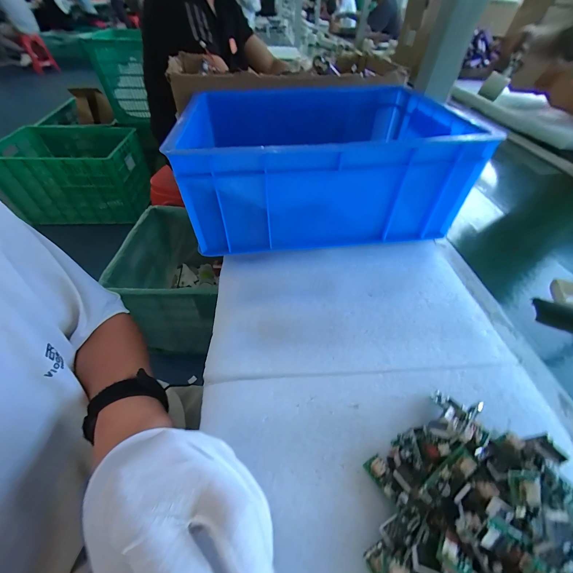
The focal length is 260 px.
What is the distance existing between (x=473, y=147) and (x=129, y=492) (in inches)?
14.61

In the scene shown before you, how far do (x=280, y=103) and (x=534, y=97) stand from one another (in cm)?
92.0

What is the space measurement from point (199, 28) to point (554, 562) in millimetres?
1066

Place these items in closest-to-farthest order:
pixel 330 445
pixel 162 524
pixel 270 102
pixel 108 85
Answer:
pixel 162 524, pixel 330 445, pixel 270 102, pixel 108 85

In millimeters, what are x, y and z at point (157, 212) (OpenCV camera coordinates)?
(-537, -307, 1070)

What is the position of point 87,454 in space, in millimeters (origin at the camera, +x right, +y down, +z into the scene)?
(-195, 165, 252)

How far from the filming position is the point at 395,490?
16.2 cm

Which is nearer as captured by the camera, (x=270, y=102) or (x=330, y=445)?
(x=330, y=445)

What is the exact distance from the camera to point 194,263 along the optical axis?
4.101 ft

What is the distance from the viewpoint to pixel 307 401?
8.05 inches

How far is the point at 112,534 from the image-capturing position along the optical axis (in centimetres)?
10.9

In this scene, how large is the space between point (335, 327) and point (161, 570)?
19.2 centimetres

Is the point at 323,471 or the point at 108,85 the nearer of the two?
the point at 323,471

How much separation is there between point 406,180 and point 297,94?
268 millimetres

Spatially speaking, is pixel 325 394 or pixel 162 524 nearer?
pixel 162 524

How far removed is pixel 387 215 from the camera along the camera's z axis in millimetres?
322

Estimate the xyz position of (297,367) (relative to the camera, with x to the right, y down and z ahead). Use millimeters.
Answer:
(10, 70, 222)

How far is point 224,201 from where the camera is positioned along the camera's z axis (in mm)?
279

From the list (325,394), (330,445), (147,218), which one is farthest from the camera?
(147,218)

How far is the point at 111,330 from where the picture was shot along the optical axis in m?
0.295

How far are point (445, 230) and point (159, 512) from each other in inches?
15.08

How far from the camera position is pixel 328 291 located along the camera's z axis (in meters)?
0.283

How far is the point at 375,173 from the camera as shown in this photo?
0.266 m
